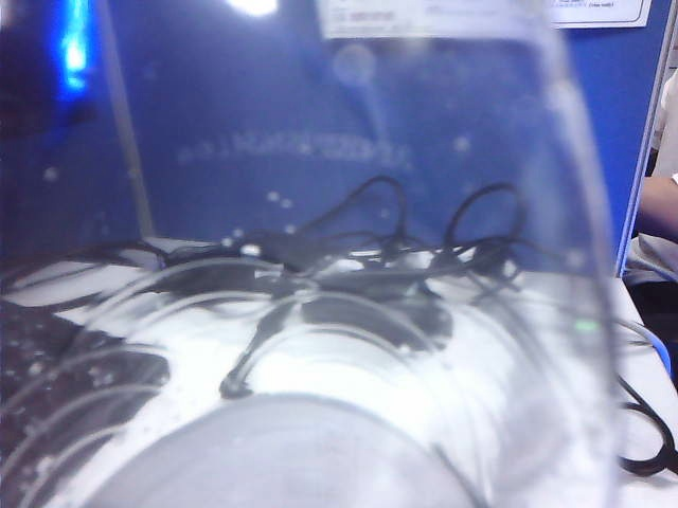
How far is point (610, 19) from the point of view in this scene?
35.2 centimetres

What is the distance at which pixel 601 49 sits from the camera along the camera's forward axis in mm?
363

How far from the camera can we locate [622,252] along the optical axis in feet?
1.337

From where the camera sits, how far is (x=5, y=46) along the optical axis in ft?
1.021

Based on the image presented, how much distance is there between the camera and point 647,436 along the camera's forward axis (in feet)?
0.885

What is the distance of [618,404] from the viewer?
0.955 feet
